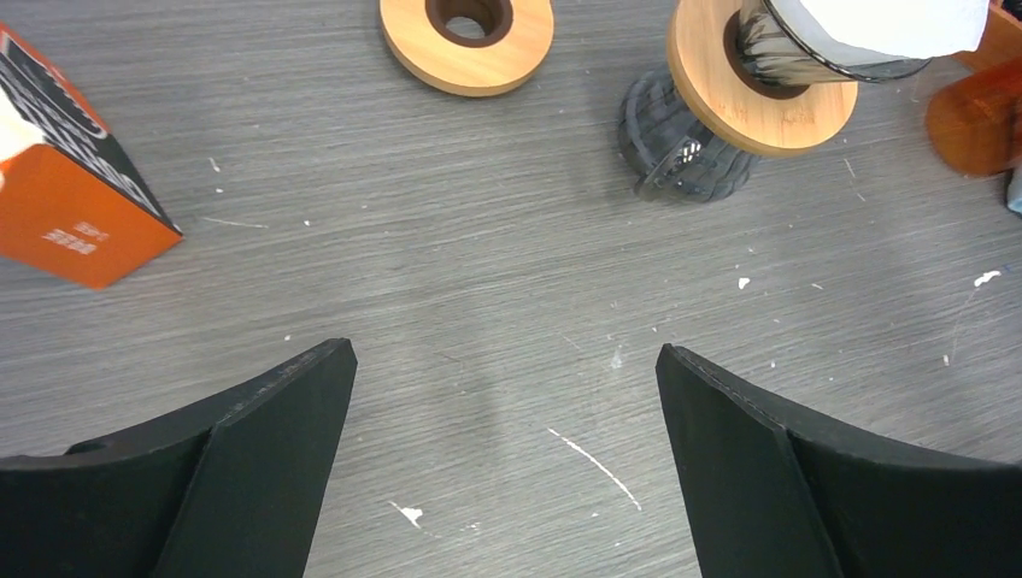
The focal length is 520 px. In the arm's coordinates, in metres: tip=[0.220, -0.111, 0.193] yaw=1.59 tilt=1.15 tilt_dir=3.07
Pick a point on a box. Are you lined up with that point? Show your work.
Box: pixel (87, 228)
Spot straight below the gripper: (443, 396)
Error right in the image ~ -0.171 m
Error up in the image ~ 0.066 m
Image right, in the arm's axes = (cos(yaw), sin(yaw)) = (cos(1.59), sin(1.59)) = (-0.019, 1.000)
Image up, in the arm's axes = (-sin(yaw), cos(yaw)) = (-1.000, -0.019)
Move = error right * image right + error up * image up = -0.171 * (-0.019, 1.000) + 0.066 * (-1.000, -0.019) = (-0.063, -0.172) m
Target = tip + move = (0.220, -0.111) + (-0.063, -0.172) = (0.157, -0.283) m
Distance to move = sqrt((-0.063)**2 + (-0.172)**2) = 0.183 m
Lined up (within 0.02 m)? 0.183 >= 0.02, so no
